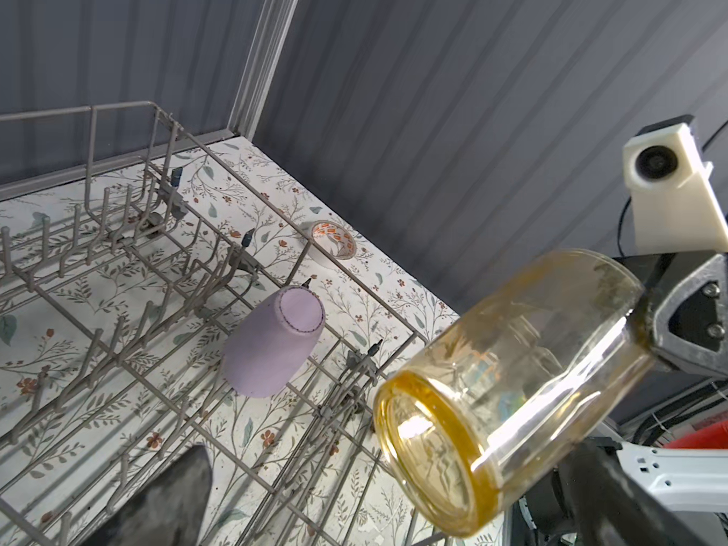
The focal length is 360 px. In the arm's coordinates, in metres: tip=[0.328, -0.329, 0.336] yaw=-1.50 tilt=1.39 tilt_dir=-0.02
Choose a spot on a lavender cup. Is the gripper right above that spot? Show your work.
Lavender cup: at (273, 345)
Going straight down, the gripper lands: below the image
Gap right in the image ≈ -0.014 m
Gap up in the image ≈ 0.170 m
Image right, in the arm's axes = (cos(yaw), sin(yaw)) = (cos(-1.50), sin(-1.50)) = (0.071, -0.997)
Image up, in the arm's axes = (-sin(yaw), cos(yaw)) = (0.997, 0.071)
Move = gap right · image right + gap up · image up = -0.014 · (0.071, -0.997) + 0.170 · (0.997, 0.071) = (0.168, 0.026) m
Goal = tip + move = (0.328, -0.329) + (0.168, 0.026) = (0.496, -0.303) m
Length of the move = √(0.168² + 0.026²) = 0.170 m
Lined up (within 0.02 m)? 0.170 ≥ 0.02, so no
